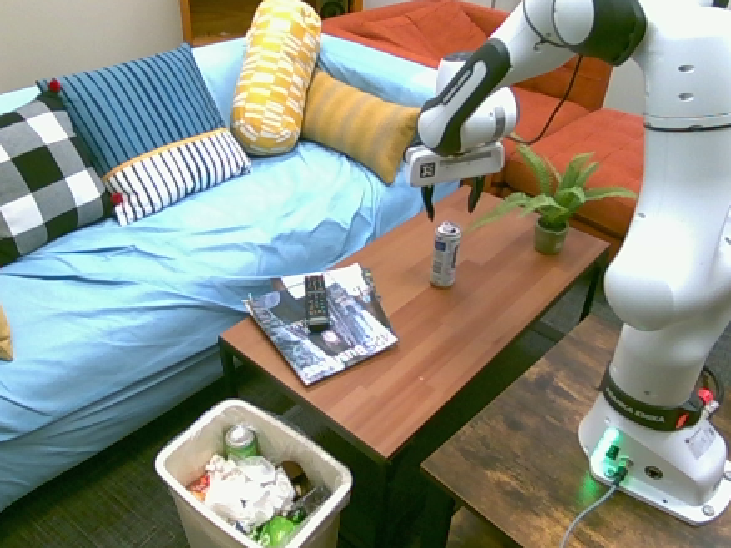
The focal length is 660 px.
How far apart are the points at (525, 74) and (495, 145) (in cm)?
32.9
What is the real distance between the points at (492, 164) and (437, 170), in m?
0.116
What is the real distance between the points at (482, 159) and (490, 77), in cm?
35.1
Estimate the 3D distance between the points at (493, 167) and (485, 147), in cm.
6.3
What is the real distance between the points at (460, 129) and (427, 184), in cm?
24.0
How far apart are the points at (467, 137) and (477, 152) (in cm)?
19.8
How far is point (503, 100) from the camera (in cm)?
110.3
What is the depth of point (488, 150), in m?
1.285
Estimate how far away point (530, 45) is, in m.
0.906
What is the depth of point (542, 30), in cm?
87.9
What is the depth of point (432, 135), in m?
1.088
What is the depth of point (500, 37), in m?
0.933
